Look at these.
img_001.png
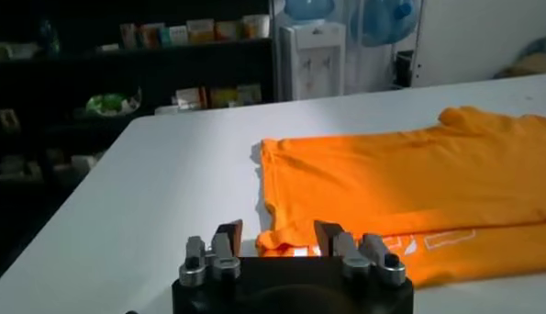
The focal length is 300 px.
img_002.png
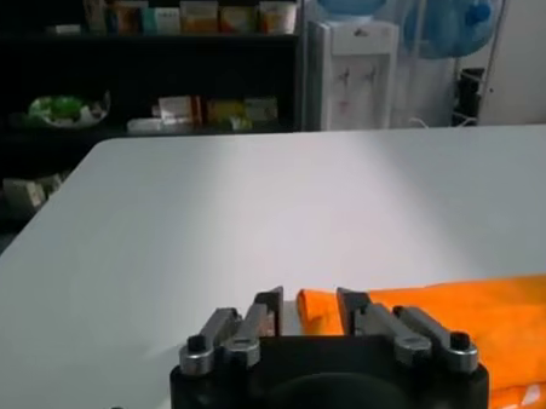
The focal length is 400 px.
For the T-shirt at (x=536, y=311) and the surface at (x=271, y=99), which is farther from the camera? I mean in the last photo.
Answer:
the surface at (x=271, y=99)
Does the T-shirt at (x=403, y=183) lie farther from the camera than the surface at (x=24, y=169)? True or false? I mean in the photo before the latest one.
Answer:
false
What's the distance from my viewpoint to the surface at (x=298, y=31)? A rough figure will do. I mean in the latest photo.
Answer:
61 inches
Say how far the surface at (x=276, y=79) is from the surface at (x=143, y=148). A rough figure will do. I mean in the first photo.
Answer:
54 inches
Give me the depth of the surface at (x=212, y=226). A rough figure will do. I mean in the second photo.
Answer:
17 inches
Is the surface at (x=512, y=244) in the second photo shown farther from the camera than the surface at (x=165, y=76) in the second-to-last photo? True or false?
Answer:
false
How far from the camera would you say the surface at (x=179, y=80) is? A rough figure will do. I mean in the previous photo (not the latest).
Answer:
74 inches
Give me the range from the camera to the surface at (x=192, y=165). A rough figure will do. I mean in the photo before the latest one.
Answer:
19 inches
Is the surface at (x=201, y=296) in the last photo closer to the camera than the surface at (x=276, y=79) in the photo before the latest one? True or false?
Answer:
true
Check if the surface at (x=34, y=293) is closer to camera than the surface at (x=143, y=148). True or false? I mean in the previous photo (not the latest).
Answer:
true
